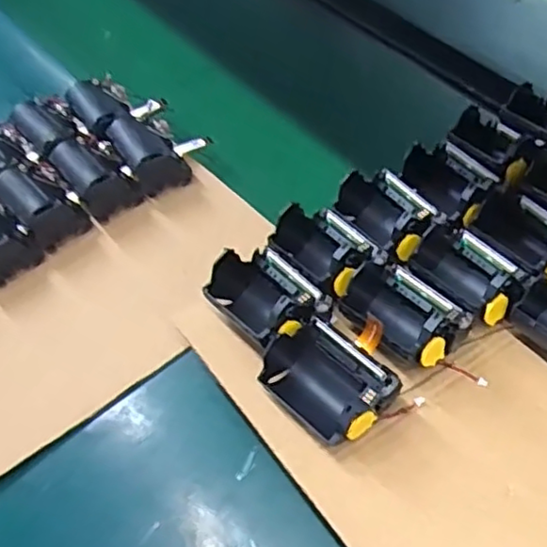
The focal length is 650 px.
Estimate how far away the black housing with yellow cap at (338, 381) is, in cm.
37.9
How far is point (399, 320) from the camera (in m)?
0.387
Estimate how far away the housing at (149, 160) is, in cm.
56.6
